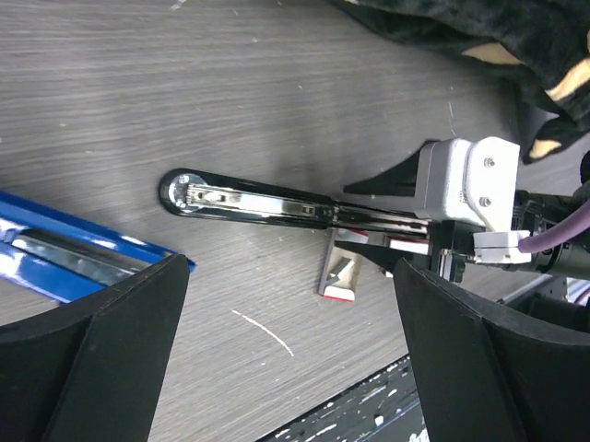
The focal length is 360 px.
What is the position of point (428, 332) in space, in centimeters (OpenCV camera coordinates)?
(4.1, 3.4, 11.2)

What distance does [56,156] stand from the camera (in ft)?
0.773

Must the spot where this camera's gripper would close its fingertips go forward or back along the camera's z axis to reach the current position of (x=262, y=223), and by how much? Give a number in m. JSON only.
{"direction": "forward", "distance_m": 0.153}

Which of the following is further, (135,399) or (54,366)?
(135,399)

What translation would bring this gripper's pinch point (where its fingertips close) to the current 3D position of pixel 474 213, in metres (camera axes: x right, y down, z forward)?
(0.117, -0.023, 0.081)

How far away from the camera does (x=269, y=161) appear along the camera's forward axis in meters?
0.313

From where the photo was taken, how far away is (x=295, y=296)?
0.336 m

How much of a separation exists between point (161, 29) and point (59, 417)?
0.267m

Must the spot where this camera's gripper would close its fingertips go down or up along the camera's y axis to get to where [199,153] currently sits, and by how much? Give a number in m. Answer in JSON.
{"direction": "up", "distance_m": 0.071}

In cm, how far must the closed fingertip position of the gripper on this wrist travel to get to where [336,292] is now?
20.8

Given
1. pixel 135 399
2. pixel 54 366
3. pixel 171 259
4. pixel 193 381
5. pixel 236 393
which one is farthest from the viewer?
pixel 236 393

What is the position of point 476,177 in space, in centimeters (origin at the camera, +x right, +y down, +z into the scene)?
(11.2, -2.8, 22.2)

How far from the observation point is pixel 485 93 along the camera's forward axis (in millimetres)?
454

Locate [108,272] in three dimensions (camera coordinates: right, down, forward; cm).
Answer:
(-12.2, 3.3, 23.5)

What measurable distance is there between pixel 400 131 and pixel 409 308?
0.296 meters

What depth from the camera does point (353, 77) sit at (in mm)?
350

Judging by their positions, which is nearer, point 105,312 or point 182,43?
point 105,312

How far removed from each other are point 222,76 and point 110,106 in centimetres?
8.8

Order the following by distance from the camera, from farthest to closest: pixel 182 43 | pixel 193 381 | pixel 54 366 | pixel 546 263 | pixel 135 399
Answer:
pixel 193 381 > pixel 182 43 > pixel 546 263 > pixel 135 399 > pixel 54 366

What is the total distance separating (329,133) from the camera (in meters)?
0.342

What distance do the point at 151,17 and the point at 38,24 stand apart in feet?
0.231

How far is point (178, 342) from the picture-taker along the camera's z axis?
0.933 ft

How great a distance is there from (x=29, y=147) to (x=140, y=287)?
18.8 cm

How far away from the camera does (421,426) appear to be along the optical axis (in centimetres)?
43.2

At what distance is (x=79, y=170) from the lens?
243 mm

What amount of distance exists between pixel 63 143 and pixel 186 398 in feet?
0.699

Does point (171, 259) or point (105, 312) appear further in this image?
point (171, 259)
